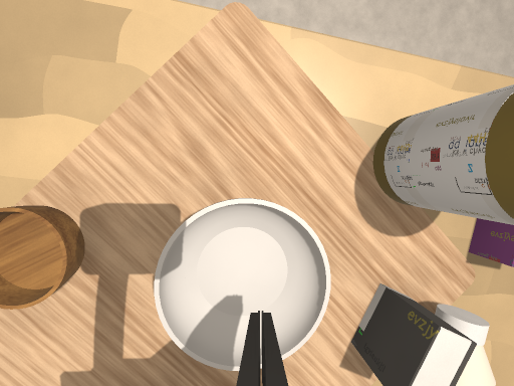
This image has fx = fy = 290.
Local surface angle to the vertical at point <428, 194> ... 0°
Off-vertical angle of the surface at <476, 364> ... 61°
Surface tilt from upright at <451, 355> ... 90°
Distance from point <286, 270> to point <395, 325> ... 7.6 cm
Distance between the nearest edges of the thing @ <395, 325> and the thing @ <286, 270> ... 4.5 cm
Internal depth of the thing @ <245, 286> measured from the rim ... 2.6 cm
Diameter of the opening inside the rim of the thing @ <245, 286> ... 10.2 cm
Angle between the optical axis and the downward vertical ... 8°
